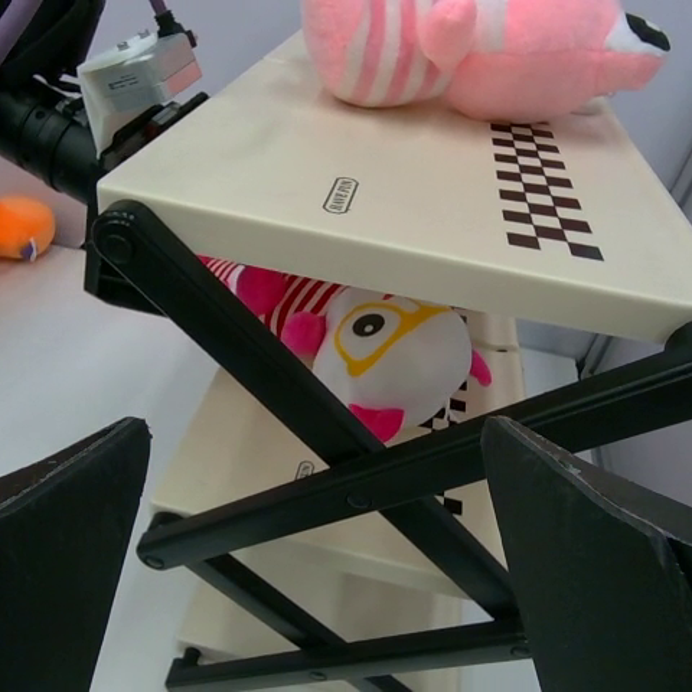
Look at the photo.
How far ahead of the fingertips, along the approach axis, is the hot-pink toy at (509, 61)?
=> about 0.212 m
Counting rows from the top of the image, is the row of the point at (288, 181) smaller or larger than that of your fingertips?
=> smaller
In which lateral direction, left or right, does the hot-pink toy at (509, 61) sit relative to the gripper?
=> right
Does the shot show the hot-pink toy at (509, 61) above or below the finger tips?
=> above
